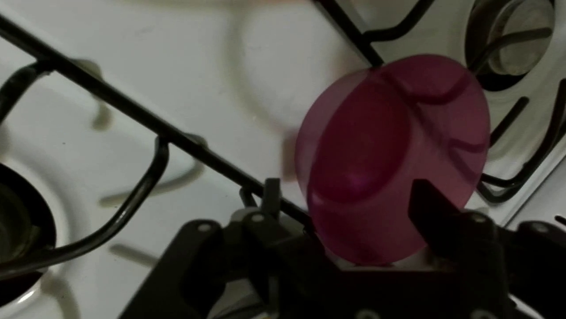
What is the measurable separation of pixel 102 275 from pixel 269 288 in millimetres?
154

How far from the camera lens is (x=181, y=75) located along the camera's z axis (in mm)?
161

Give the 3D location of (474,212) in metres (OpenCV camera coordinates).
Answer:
(0.074, 0.020, 0.127)

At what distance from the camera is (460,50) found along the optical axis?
0.252 meters

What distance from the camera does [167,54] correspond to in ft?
0.510

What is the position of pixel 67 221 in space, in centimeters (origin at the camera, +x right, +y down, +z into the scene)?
(-12.4, 3.5, 18.6)

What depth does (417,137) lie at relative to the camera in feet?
0.723

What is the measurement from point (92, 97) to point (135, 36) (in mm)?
44

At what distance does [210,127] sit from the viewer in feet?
0.577

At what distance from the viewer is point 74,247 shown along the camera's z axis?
0.140 metres

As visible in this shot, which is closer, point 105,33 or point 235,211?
point 105,33

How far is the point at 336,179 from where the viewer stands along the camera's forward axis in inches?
8.49

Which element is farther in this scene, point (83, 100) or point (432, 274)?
point (83, 100)

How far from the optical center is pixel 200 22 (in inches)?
6.15

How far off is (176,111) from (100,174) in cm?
6.1

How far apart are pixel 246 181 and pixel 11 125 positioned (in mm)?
120

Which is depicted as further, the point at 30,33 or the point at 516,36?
the point at 516,36
